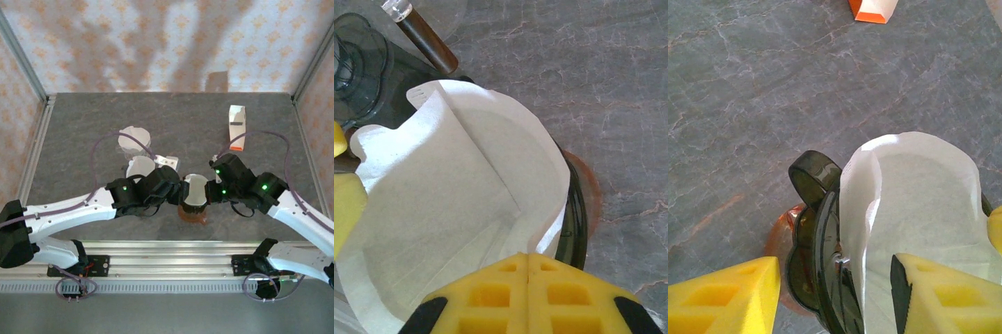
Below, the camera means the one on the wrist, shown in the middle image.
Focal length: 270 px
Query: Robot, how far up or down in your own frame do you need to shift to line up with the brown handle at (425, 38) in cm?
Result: 6.8 centimetres up
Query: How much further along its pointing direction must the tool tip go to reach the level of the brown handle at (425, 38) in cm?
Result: about 19.7 centimetres
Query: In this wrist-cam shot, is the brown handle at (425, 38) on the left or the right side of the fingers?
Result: left
